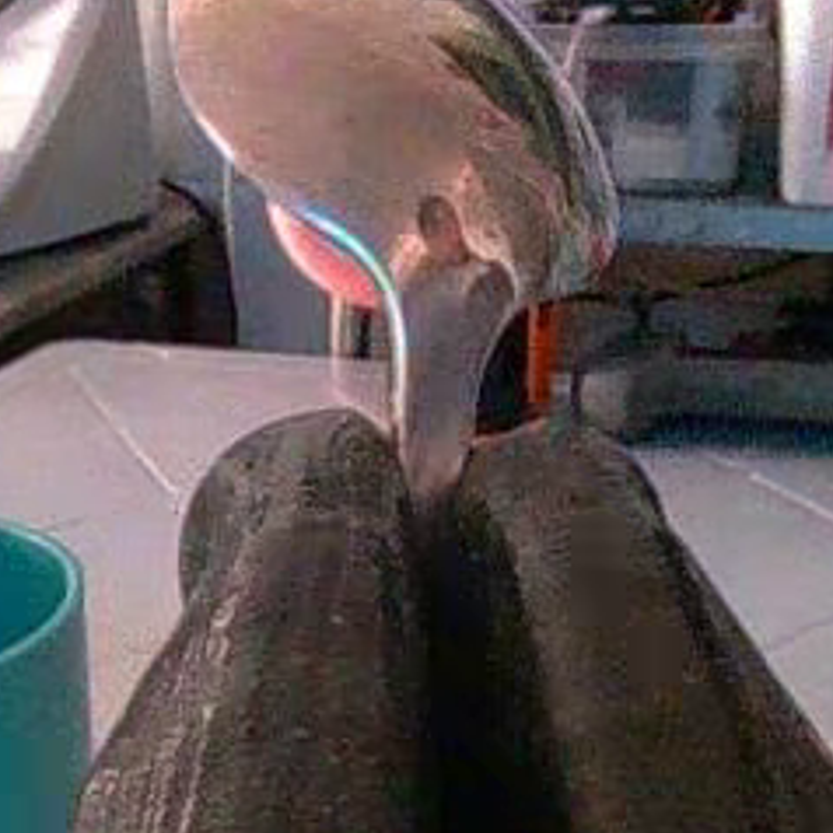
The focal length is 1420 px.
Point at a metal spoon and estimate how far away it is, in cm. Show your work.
Position in the image: (379, 96)
Opposite edges: (270, 232), (555, 61)
Size in pixels = sqrt((555 - 270)^2 + (232 - 61)^2) = 332 px
Physical size ≈ 3.0 cm
Depth = focal length * physical size / size in pixels = 1420 * 3.0 / 332 = 12.8 cm
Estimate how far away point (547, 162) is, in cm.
12.0
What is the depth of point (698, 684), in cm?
6.6
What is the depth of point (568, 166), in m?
0.120
